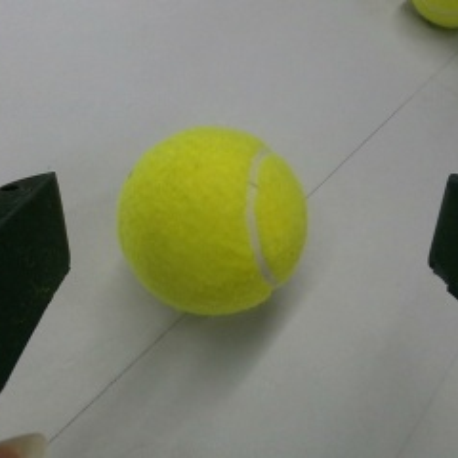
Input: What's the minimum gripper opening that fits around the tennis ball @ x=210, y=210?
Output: 0.060 meters
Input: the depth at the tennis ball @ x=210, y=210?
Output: 0.118 meters
